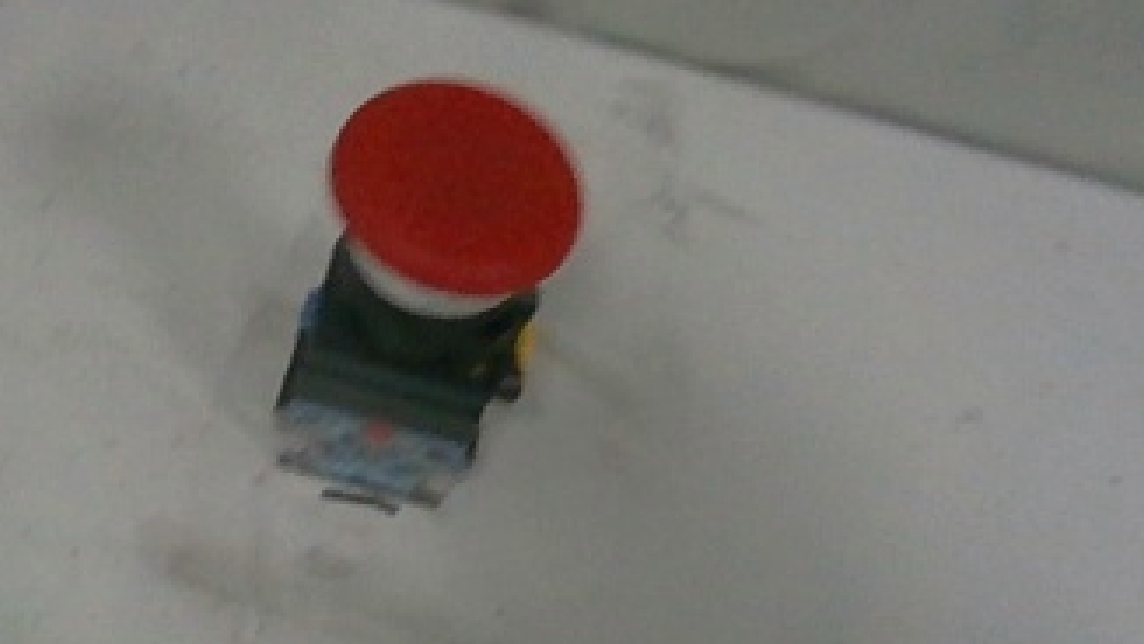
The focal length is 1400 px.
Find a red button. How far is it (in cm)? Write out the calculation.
Position in the image: (456, 187)
Opposite edges: (351, 118), (560, 257)
Apparent size = √((560 − 351)² + (257 − 118)²) = 251 px
Real size ≈ 3.7 cm
Depth = focal length × real size ÷ apparent size = 1400 × 3.7 ÷ 251 = 20.6 cm
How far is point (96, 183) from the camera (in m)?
0.282
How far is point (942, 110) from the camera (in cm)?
31.7
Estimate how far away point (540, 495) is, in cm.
27.1
